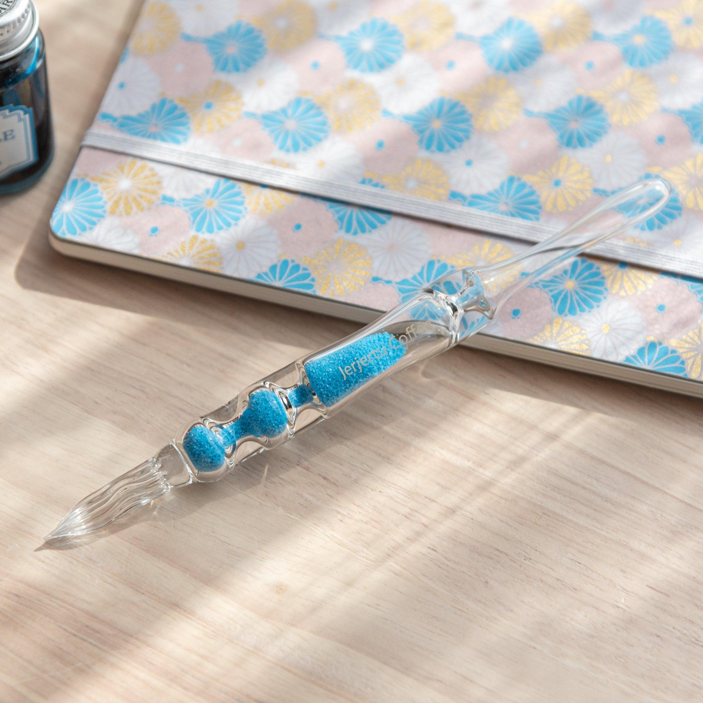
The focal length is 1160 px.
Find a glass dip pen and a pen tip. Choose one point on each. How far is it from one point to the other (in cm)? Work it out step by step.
Glass dip pen: at (354, 363), depth ≈ 26.1 cm
Pen tip: at (112, 502), depth ≈ 25.7 cm
Offset in the image plane ≈ 6.2 cm
Depth offset = 26.1 − 25.7 = 0.4 cm
Straight-line distance = √(offset in the image plane² + depth offset²) = √(6.2² + 0.4²) = 6.2 cm
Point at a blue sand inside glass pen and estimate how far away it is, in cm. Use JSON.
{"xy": [320, 378], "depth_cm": 26.0}
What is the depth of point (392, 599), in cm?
25.7
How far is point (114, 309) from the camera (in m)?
0.284
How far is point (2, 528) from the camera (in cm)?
25.7
